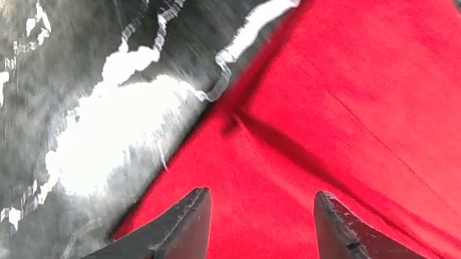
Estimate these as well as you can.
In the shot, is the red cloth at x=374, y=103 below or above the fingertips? above
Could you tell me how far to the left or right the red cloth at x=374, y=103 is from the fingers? right 6.9 centimetres
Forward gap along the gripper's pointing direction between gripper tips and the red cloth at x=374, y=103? 10.2 centimetres
